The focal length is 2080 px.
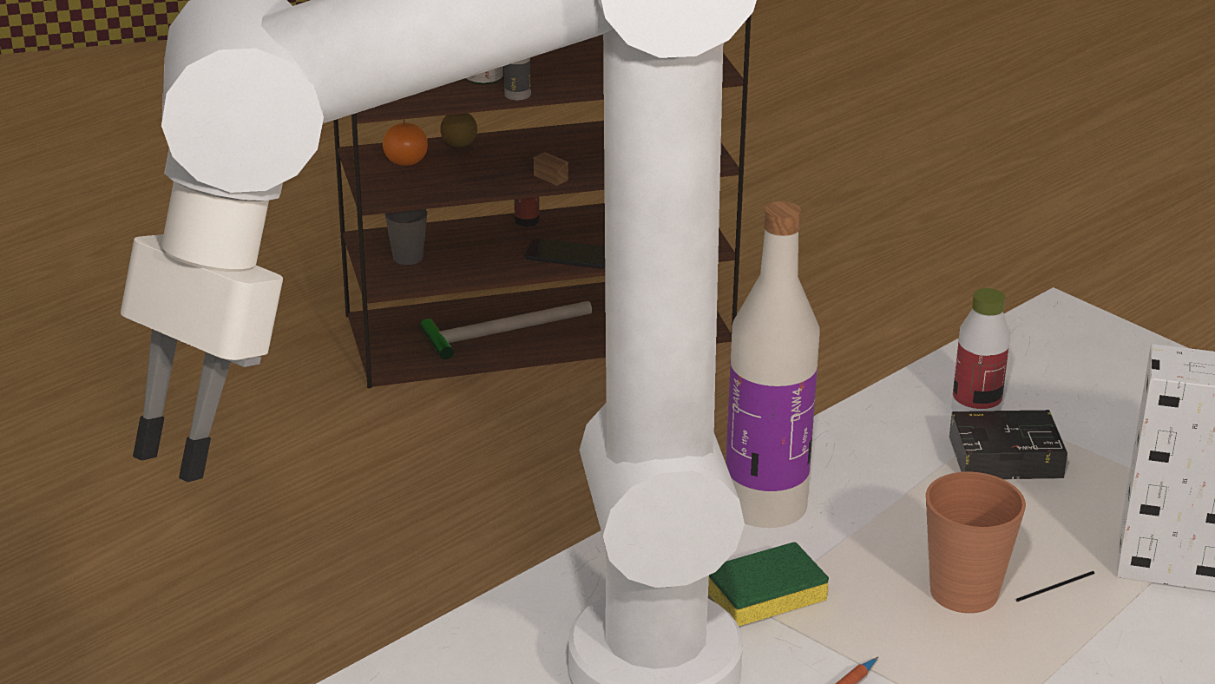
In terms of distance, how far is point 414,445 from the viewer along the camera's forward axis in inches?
139.87

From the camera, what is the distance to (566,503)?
11.194ft

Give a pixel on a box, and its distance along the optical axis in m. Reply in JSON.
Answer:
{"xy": [1008, 443], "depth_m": 1.930}

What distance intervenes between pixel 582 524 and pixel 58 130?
1.89 metres

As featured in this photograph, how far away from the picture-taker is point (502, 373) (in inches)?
147.89

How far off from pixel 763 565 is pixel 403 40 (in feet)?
2.02

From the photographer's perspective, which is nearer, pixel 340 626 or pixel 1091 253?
pixel 340 626

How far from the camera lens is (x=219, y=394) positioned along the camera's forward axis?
4.918ft

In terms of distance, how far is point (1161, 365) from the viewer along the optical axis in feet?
5.64

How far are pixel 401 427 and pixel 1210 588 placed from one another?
2.01m

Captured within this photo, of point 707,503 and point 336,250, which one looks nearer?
point 707,503

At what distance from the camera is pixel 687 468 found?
5.027ft

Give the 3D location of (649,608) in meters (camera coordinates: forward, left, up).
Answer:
(1.614, -0.033, -0.207)

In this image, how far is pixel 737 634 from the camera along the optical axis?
1681mm

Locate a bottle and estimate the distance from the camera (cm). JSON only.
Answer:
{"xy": [773, 382], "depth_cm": 178.8}

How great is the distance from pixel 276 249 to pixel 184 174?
274.6 centimetres

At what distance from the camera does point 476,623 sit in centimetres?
174.6

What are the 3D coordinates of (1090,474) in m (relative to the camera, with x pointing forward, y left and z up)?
(1.942, -0.451, -0.123)

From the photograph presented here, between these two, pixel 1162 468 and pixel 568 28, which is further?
pixel 1162 468
